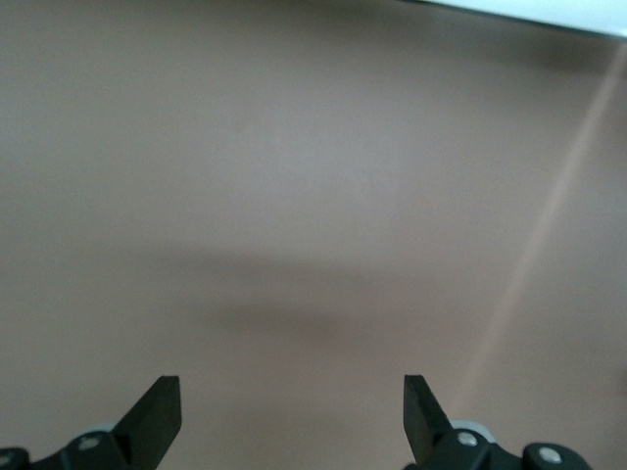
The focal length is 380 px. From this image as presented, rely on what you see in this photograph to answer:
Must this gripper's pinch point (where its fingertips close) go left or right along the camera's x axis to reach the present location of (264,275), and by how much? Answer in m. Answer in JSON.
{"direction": "left", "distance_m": 0.065}

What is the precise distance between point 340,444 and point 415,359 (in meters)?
0.175

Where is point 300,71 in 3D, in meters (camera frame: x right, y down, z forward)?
(-0.023, -0.232, 0.523)

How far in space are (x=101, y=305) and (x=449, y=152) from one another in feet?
1.790

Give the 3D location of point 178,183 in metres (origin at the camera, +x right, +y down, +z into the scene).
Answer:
(-0.193, -0.078, 0.530)

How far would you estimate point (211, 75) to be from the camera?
1.697ft

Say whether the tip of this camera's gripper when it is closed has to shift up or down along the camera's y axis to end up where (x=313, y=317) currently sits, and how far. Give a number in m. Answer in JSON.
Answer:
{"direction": "down", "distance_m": 0.053}

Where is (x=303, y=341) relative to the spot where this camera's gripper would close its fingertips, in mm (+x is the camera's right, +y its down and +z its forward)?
(-9, 89, 397)

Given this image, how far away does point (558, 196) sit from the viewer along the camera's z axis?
22.07 inches

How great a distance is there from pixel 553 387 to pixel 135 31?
0.804 meters

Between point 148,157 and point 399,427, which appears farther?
point 399,427

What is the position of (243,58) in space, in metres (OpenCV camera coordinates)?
(-0.100, -0.248, 0.517)

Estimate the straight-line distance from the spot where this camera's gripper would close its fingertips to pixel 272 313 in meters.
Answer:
0.397

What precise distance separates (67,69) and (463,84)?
54.6 cm

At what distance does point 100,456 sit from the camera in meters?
0.099

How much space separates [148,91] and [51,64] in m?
0.130

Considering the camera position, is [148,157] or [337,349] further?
[337,349]

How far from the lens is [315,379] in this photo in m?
0.568

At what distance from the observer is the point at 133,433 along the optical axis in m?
0.115

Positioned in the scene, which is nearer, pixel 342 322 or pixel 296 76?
pixel 296 76

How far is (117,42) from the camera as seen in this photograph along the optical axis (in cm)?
50.6

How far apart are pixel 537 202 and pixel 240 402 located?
53.4 centimetres

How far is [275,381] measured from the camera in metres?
0.565

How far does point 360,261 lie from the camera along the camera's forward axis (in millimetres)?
554

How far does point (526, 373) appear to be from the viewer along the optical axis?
58.6 centimetres
